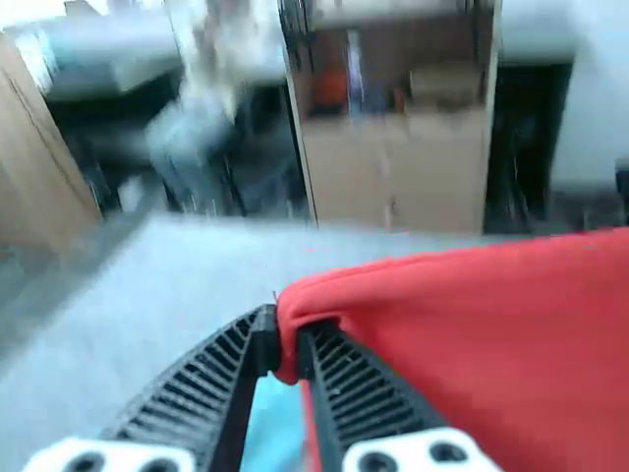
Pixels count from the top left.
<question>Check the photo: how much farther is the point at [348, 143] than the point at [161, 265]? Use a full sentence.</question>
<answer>The additional distance from the camera to the point at [348, 143], beyond the point at [161, 265], is 0.7 metres.</answer>
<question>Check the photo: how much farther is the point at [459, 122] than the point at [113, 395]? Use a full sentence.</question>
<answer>The additional distance from the camera to the point at [459, 122], beyond the point at [113, 395], is 0.7 metres.</answer>
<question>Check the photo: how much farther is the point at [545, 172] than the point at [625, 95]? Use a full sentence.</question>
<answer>The additional distance from the camera to the point at [545, 172], beyond the point at [625, 95], is 0.2 metres.</answer>
